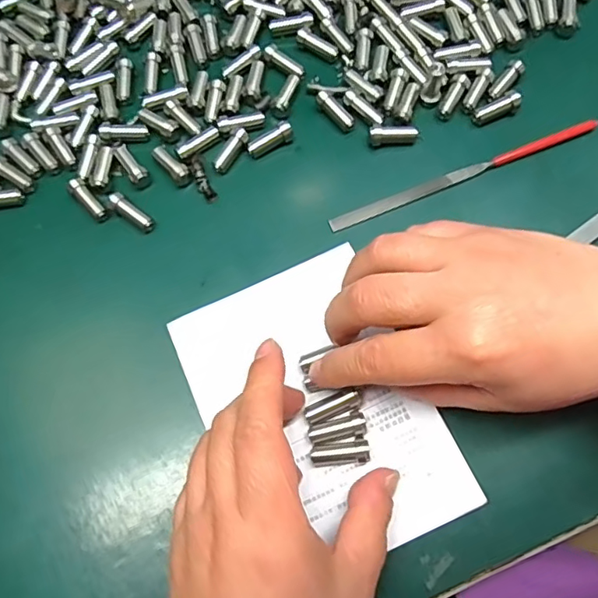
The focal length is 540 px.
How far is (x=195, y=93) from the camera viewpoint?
1.047 feet

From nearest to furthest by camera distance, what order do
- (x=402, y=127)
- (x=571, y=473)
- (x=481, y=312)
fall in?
1. (x=481, y=312)
2. (x=571, y=473)
3. (x=402, y=127)

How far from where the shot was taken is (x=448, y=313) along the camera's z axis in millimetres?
200

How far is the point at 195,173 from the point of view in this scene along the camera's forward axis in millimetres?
300

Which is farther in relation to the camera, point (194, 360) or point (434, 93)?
point (434, 93)

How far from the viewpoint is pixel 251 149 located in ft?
1.00

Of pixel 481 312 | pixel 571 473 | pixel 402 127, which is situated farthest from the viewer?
pixel 402 127

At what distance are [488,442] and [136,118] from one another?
10.28 inches

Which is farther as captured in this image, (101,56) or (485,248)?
(101,56)

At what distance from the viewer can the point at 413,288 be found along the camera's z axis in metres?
0.21

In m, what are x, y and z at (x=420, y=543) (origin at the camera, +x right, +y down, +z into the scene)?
(0.054, 0.108, 0.240)

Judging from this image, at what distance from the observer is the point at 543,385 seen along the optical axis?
0.20 m

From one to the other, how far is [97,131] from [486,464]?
0.892ft

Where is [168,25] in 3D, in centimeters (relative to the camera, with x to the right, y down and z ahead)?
(-8.1, -17.1, 33.8)

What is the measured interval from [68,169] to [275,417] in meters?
0.20

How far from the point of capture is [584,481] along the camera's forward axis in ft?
0.81

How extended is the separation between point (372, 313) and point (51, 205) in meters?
0.20

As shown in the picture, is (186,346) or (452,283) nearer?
(452,283)

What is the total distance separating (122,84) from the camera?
1.064 feet

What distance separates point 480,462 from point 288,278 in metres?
0.13

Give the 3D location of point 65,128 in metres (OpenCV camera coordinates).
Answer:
(-0.138, -0.100, 0.319)

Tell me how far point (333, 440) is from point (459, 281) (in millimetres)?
98

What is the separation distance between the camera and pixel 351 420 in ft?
0.82
